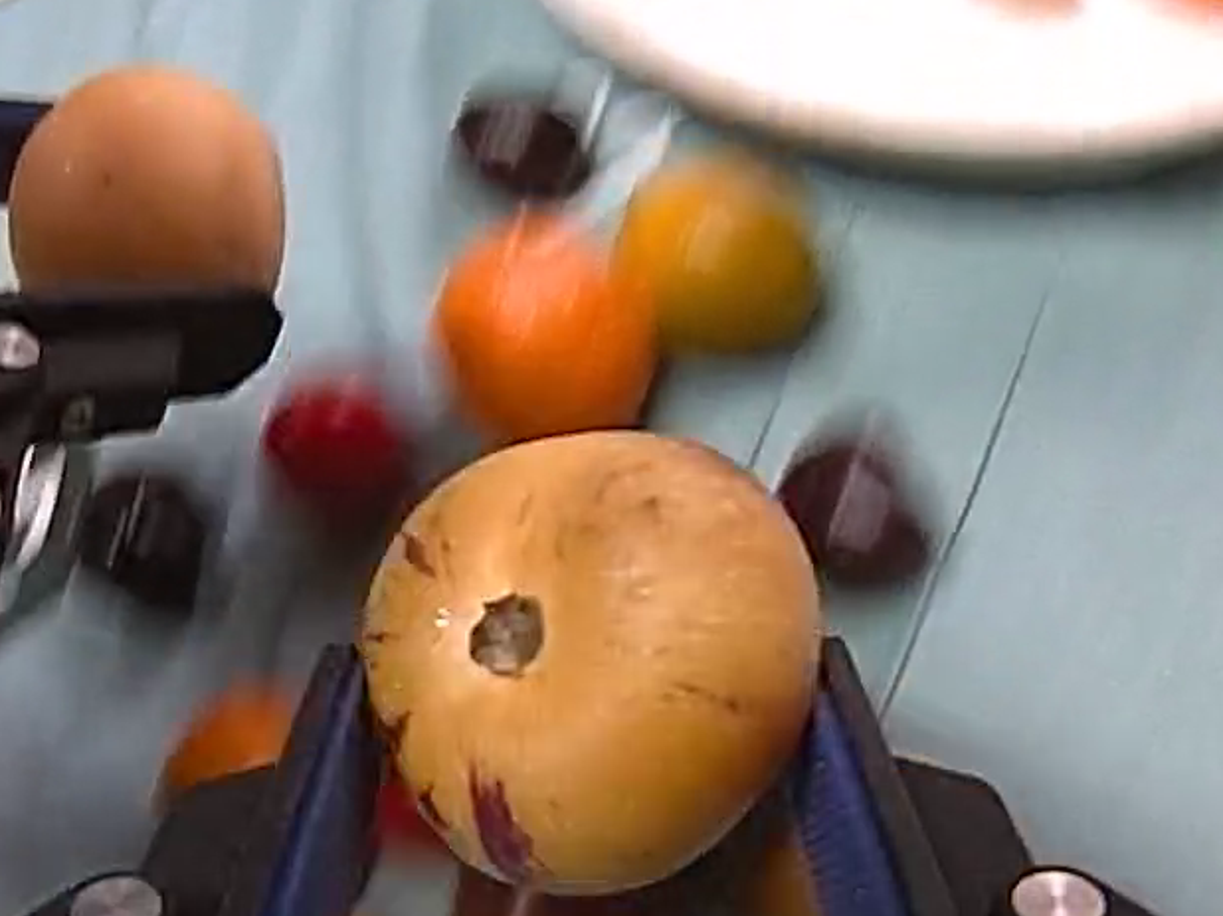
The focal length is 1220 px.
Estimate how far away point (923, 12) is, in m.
0.29
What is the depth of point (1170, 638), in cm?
20.2
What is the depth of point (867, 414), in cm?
24.0
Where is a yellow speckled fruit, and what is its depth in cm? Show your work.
Location: (711, 242)
Opposite edges: (688, 159), (741, 352)
Span in pixels = √((741 − 688)² + (352 − 159)²) = 200 px
True span ≈ 4.0 cm
Depth = focal length × true span ÷ span in pixels = 1220 × 4.0 ÷ 200 = 24.4 cm
